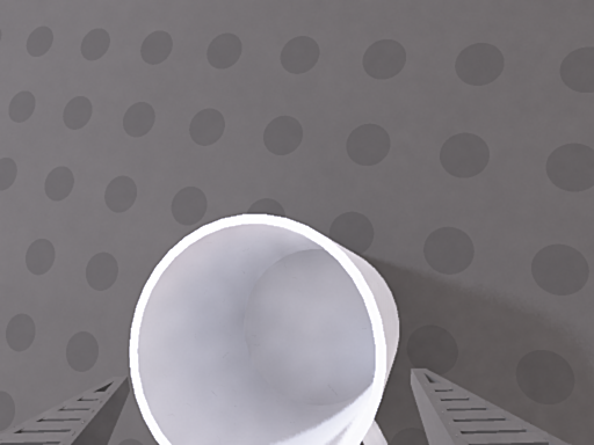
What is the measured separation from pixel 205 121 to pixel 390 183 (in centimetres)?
12.9

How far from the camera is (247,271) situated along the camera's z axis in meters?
0.231

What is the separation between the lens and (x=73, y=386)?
282mm

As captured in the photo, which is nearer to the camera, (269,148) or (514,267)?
(514,267)

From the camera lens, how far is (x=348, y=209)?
25.1cm

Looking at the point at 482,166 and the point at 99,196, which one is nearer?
the point at 482,166

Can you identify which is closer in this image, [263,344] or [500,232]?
[500,232]

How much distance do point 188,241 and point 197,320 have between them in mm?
58

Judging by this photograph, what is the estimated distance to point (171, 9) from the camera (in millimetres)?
307

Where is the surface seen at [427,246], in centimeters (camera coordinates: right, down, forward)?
(7.2, 1.3, 23.6)

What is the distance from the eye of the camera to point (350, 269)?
0.140 metres

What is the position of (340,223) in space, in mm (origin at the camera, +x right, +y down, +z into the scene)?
(25, 0, 251)

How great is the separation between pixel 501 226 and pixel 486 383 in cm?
8.1

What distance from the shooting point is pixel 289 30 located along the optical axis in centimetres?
27.9

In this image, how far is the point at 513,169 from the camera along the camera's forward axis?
23.0 centimetres

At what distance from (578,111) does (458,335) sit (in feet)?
0.438

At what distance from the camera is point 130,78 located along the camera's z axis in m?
0.308
